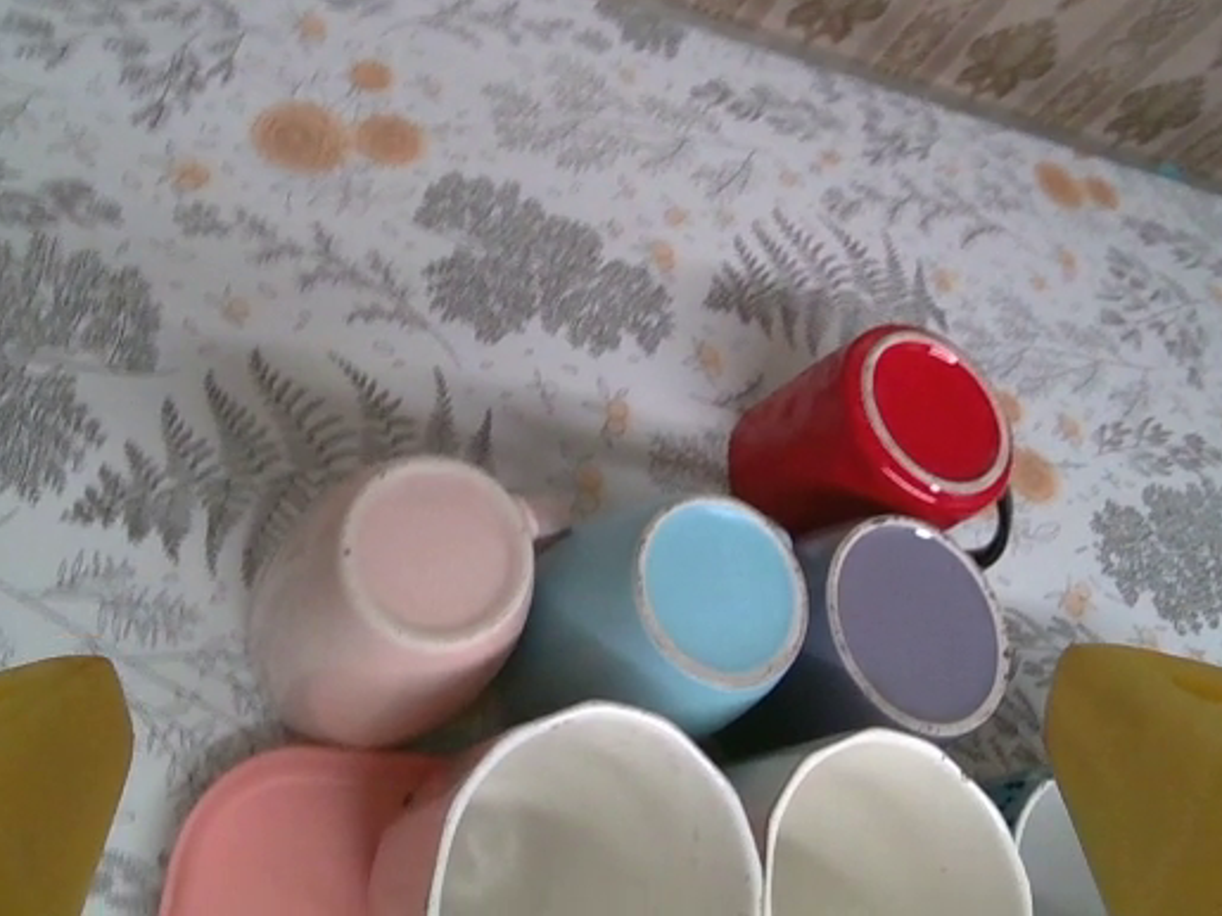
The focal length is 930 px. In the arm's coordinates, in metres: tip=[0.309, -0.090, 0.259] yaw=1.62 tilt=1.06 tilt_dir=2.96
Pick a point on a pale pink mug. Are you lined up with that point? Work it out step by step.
Pale pink mug: pixel (387, 608)
Where the gripper would land if lowered vertically: (293, 850)
Gap right in the image: about 0.004 m
Gap up in the image: about 0.048 m
Image right, in the arm's axes = (cos(yaw), sin(yaw)) = (cos(1.62), sin(1.62)) = (-0.049, 0.999)
Image up, in the arm's axes = (-sin(yaw), cos(yaw)) = (-0.999, -0.049)
Move = gap right * image right + gap up * image up = 0.004 * (-0.049, 0.999) + 0.048 * (-0.999, -0.049) = (-0.048, 0.002) m
Goal = tip + move = (0.309, -0.090) + (-0.048, 0.002) = (0.261, -0.088) m
Length of the move = sqrt((-0.048)^2 + 0.002^2) = 0.048 m
Lined up (within 0.02 m)? 0.048 >= 0.02, so no
